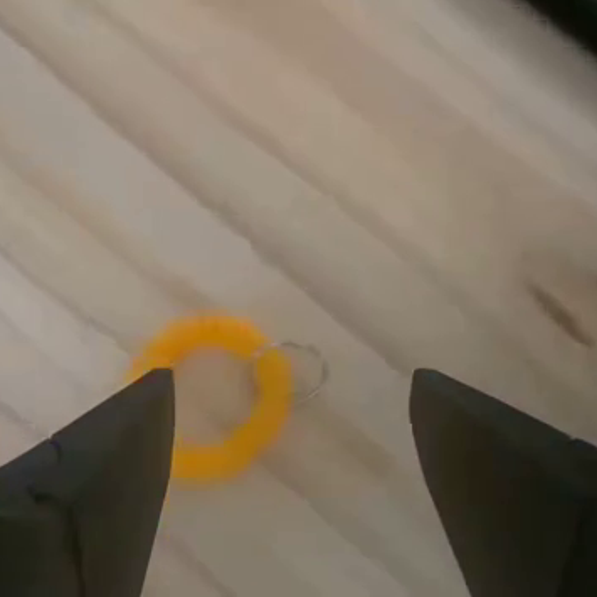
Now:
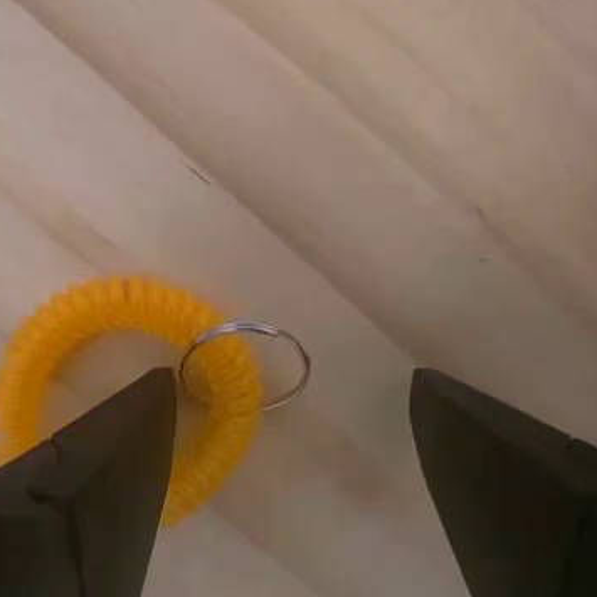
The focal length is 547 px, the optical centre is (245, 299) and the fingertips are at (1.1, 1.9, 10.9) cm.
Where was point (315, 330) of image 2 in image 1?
[331, 350]
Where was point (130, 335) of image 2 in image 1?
[212, 352]
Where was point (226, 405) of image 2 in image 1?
[274, 395]
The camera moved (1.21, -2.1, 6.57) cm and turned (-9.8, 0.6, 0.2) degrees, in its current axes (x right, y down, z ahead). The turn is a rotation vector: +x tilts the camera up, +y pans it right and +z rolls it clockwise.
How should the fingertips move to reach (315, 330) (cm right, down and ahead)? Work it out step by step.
Same point in image 1: (331, 350)
Lens distortion: small
Corrected for the turn = (331, 350) rotated by (9.8, -0.6, -0.2) degrees = (325, 256)
Shift in y = 256 - 330 = -74 px
Pixels from centre = 256 - 299 = -43 px
Depth = (focal length * move down - pixels from centre * move ahead) / shift = (547 * (-2.1) - (-43) * 6.57) / (-74) = (-1148.7 - (-282.51)) / (-74) = -866.19 / (-74) = 11.7 cm
Right of the camera = (x - centre x) * depth / focal length = (315 - 245) * 11.7 / 547 = 1.5 cm
Down from the camera = (y - centre y) * depth / focal length = (330 - 299) * 11.7 / 547 = 0.7 cm
Offset = (right, down, depth) - fingertips = (1.5, 0.7, 11.7) - (1.1, 1.9, 10.9) = (0.4, -1.2, 0.8) cm
Would closing now pinch that exact spot? maybe
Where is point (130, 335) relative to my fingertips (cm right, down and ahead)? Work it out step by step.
Same point in image 1: (212, 352)
Lens distortion: small
Corrected for the turn = (212, 352) rotated by (9.8, -0.6, -0.2) degrees = (206, 258)
Shift in y = 258 - 335 = -77 px
Pixels from centre = 258 - 299 = -41 px
Depth = (focal length * move down - pixels from centre * move ahead) / shift = (547 * (-2.1) - (-41) * 6.57) / (-77) = (-1148.7 - (-269.37)) / (-77) = -879.33 / (-77) = 11.4 cm
Right of the camera = (x - centre x) * depth / focal length = (130 - 245) * 11.4 / 547 = -2.4 cm
Down from the camera = (y - centre y) * depth / focal length = (335 - 299) * 11.4 / 547 = 0.8 cm
Offset = (right, down, depth) - fingertips = (-2.4, 0.8, 11.4) - (1.1, 1.9, 10.9) = (-3.5, -1.1, 0.5) cm
Would closing now pinch that exact spot? maybe
